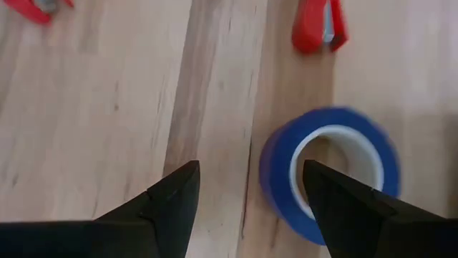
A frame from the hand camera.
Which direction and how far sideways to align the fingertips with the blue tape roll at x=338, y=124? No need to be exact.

Right 0.04 m.

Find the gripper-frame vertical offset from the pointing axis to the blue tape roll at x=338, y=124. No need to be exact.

Up 0.02 m.

